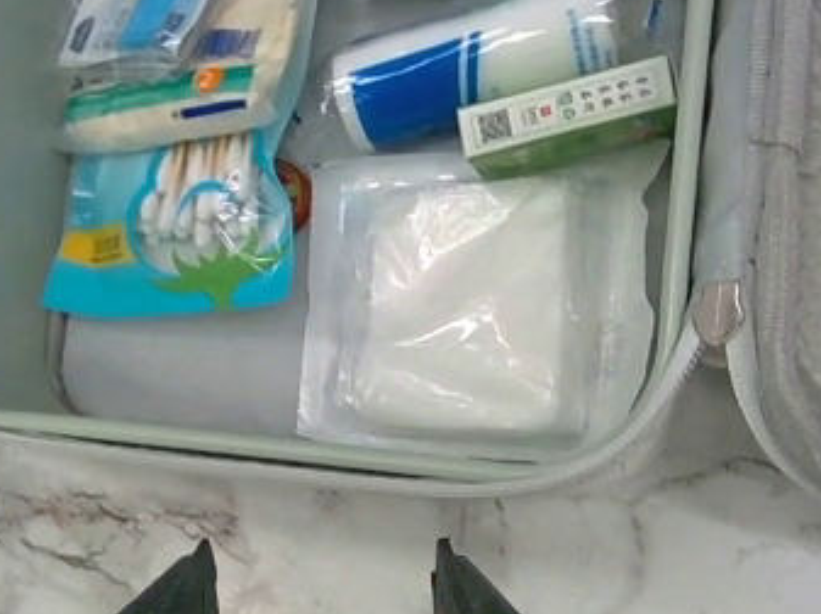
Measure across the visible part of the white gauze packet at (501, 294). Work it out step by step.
Actual size ≈ 10.3 cm
Endpoints: (310, 294), (646, 294)
Size in pixels = 646 − 310 = 336 px
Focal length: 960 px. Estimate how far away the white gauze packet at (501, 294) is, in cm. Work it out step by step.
Distance from the camera = focal length × actual size / size in pixels = 960 × 10.3 / 336 = 29.4 cm
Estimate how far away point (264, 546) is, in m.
0.32
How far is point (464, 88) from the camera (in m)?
0.28
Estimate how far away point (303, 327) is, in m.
0.31
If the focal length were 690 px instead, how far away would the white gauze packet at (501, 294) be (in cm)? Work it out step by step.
Distance from the camera = focal length × actual size / size in pixels = 690 × 10.3 / 336 = 21.2 cm
